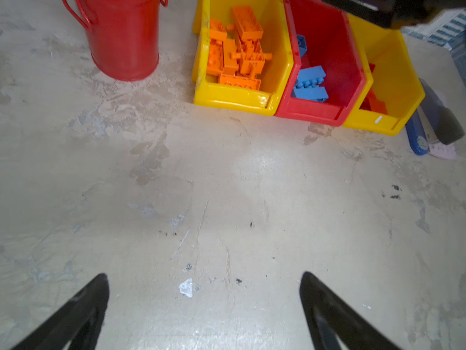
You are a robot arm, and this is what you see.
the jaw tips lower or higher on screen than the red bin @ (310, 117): lower
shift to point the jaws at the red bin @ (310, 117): right by 0.165 meters, up by 0.020 meters
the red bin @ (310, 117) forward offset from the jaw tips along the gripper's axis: 0.233 meters
